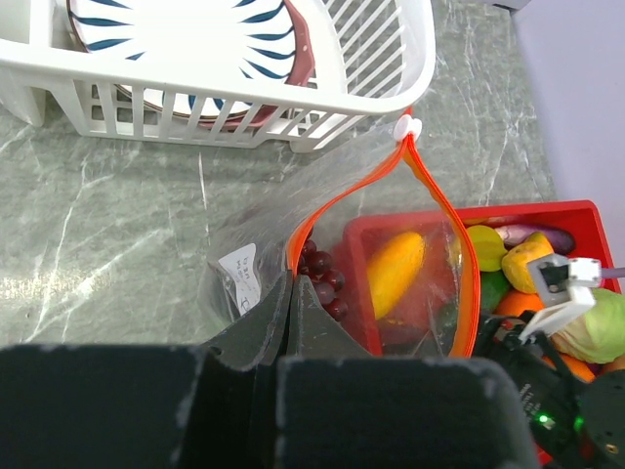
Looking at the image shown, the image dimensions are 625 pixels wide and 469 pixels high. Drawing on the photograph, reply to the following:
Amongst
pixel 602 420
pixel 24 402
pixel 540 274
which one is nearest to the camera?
pixel 24 402

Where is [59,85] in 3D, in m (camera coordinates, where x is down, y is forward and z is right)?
(-0.103, 0.256, -0.171)

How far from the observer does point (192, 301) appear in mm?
375

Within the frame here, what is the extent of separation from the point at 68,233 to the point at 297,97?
23.9 cm

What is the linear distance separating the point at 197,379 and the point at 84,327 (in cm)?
35.6

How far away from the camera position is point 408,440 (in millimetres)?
29

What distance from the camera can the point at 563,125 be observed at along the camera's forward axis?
0.68m

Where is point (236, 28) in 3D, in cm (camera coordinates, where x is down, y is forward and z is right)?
(-20.8, 37.9, -7.4)

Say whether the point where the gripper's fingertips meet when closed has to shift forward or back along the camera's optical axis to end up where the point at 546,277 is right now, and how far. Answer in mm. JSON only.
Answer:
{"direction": "forward", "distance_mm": 151}

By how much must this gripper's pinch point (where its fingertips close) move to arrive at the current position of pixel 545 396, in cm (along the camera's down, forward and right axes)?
(9.7, 12.4, 17.5)

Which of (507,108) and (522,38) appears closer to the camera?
(507,108)

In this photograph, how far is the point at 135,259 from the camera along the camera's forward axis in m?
0.36

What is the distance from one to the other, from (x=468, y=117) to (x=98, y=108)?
51.8 centimetres

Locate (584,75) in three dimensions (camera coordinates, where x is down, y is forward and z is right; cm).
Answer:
(-27.3, 63.9, 46.2)

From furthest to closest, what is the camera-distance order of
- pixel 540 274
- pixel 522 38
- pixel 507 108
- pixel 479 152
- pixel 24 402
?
pixel 522 38 → pixel 507 108 → pixel 479 152 → pixel 540 274 → pixel 24 402

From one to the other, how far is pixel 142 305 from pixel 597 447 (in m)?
0.35

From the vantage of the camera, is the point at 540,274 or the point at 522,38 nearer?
the point at 540,274

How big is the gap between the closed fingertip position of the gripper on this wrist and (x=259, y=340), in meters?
0.07

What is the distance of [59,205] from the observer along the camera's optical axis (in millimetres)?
343

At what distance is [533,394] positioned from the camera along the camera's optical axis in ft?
0.91

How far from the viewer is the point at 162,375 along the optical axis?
0.104 feet

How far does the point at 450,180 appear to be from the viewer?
55.6 cm

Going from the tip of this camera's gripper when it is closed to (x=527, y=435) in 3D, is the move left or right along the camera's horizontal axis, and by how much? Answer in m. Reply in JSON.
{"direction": "right", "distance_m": 0.023}

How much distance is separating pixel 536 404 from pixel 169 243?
0.34 meters

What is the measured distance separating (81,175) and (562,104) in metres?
0.76

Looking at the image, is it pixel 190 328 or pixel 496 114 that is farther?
pixel 496 114

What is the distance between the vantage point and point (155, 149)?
390 millimetres
